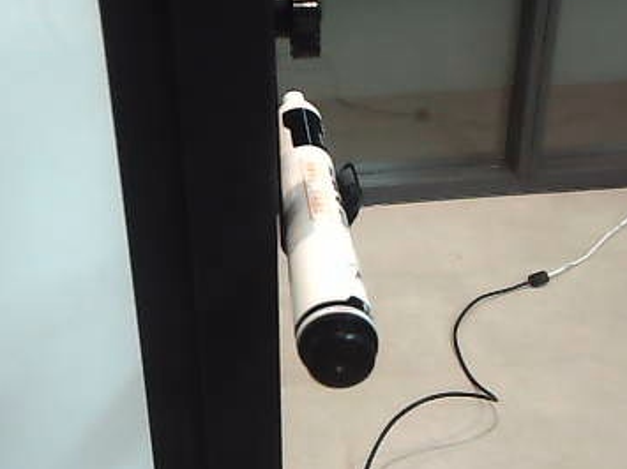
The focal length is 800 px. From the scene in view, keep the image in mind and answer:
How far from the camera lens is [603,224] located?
1876 mm

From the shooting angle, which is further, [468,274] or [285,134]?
[468,274]

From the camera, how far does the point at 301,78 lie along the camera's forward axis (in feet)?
6.162

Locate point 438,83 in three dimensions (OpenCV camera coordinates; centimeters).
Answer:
(29.9, -36.1, 192.6)

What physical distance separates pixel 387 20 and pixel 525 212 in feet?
1.824

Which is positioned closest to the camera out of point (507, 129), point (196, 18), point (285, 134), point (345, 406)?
point (196, 18)

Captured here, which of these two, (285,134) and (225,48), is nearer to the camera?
(225,48)

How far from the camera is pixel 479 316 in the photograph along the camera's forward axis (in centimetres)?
157.8

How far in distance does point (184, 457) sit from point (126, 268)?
0.060 meters

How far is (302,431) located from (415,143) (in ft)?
2.996

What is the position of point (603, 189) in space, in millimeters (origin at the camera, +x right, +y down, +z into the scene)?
(707, -112, 2023)

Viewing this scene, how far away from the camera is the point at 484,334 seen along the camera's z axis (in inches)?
60.19

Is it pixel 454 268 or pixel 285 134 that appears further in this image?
pixel 454 268

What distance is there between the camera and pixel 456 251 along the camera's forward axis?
1.784 metres

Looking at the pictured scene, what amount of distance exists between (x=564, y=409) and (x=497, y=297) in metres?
0.318

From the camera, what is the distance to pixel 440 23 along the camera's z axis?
72.85 inches

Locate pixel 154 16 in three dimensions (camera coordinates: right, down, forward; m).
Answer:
(-0.032, -0.044, 0.158)

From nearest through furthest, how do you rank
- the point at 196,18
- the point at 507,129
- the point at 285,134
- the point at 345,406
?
1. the point at 196,18
2. the point at 285,134
3. the point at 345,406
4. the point at 507,129

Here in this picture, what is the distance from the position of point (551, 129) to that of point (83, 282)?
1.937 meters

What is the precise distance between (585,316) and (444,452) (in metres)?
0.469

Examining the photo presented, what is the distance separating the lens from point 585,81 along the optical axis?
6.401 ft

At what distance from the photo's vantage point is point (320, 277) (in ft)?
0.521

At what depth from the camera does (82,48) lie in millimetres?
170
